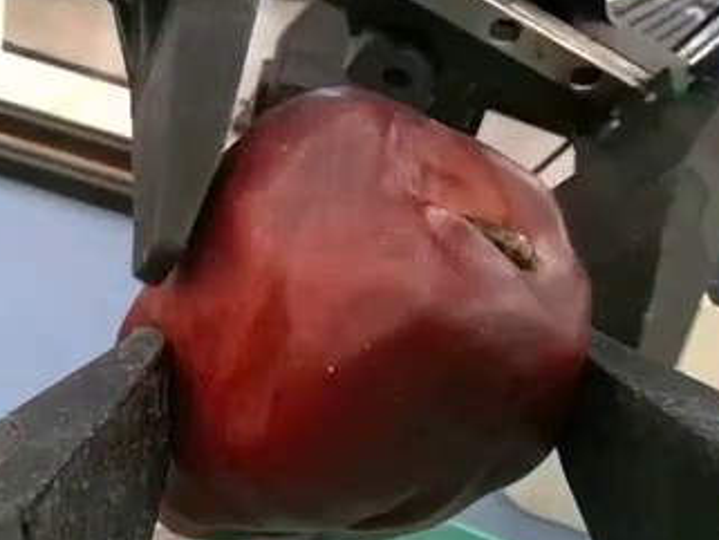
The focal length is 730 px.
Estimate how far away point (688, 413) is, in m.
0.075
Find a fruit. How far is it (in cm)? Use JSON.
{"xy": [368, 310], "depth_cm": 8.2}
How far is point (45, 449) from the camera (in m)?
0.068
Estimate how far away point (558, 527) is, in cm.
38.6
